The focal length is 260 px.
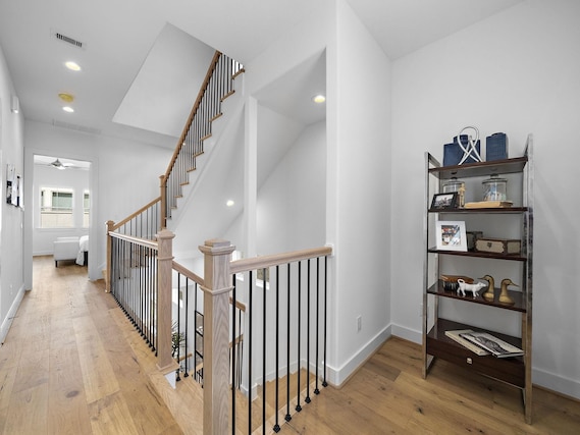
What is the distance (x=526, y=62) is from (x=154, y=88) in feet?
15.9

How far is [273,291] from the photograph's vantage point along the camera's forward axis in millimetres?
3668

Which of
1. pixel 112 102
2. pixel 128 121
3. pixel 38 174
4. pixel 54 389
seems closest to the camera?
pixel 54 389

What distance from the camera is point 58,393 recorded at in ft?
5.58

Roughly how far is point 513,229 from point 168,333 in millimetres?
2657

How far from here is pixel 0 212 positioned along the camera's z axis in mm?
2367

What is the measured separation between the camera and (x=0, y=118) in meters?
2.42

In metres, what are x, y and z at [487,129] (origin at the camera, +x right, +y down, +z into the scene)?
(1.53, -0.68, 1.98)

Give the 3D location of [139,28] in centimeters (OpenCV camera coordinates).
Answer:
(-129, -163, 224)

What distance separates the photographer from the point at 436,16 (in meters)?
1.99

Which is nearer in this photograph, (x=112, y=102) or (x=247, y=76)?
(x=247, y=76)

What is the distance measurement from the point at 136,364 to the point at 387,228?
2404 millimetres

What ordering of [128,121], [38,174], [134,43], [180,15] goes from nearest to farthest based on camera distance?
1. [180,15]
2. [134,43]
3. [128,121]
4. [38,174]

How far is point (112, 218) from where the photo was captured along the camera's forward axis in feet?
16.3

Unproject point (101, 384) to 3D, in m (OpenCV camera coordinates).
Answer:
(-1.29, 1.14, 1.79)

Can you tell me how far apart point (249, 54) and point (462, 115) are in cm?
200

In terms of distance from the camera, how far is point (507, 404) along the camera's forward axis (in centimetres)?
157

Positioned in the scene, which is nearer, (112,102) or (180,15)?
(180,15)

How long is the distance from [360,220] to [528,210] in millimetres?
992

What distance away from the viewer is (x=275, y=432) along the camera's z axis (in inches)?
55.1

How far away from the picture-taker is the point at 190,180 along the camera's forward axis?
3.78 metres

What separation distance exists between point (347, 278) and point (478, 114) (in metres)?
1.66

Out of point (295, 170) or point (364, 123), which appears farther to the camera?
point (295, 170)
